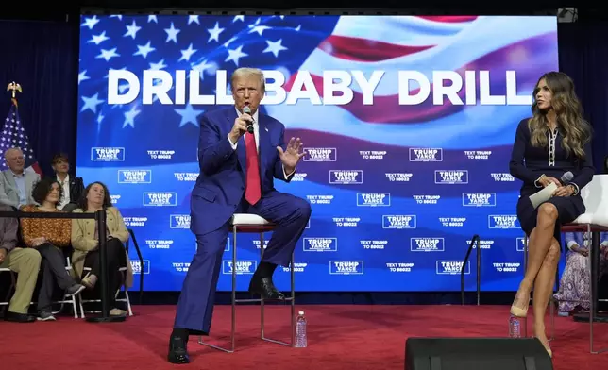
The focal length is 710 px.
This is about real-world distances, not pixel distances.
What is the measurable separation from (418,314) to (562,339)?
1.93 metres

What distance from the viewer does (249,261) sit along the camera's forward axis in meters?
7.29

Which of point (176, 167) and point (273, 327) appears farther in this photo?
point (176, 167)

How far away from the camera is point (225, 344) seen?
401cm

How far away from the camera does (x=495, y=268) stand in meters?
7.32

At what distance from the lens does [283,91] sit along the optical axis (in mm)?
7422

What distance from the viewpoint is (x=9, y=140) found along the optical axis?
24.9 feet

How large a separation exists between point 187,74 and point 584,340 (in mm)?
4874

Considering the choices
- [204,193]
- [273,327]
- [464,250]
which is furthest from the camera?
[464,250]

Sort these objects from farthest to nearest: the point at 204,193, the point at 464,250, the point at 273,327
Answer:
the point at 464,250 → the point at 273,327 → the point at 204,193

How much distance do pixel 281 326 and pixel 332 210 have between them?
8.15 ft

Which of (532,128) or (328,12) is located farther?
(328,12)

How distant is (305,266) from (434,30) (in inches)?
113

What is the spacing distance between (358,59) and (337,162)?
3.69 ft

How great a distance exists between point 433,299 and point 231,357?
14.3 ft

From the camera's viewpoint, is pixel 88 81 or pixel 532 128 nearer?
pixel 532 128

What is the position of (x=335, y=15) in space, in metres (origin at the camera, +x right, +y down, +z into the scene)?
(0.34, -1.83, 7.66)

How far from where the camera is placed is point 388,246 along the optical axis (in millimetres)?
7336

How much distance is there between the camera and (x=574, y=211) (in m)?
3.55

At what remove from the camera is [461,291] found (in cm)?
730

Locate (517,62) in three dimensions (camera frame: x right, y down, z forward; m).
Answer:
(2.27, -1.30, 7.53)

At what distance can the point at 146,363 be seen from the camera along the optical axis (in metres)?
3.26

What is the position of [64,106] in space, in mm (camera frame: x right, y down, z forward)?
(-2665, -878, 7910)
